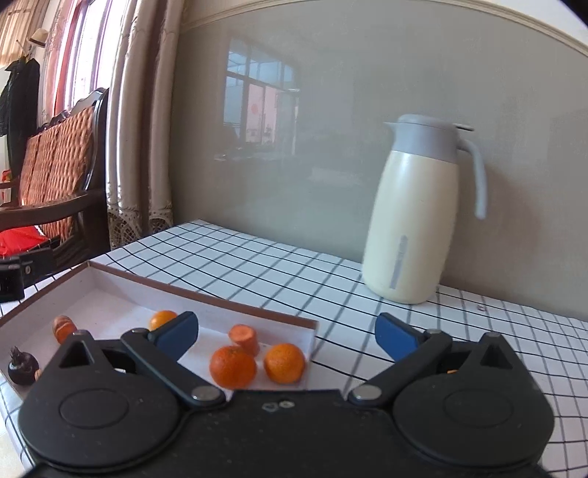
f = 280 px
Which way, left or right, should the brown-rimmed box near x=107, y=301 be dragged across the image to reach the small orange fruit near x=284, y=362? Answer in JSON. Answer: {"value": "right"}
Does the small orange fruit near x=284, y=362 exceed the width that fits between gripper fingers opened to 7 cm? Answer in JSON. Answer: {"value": false}
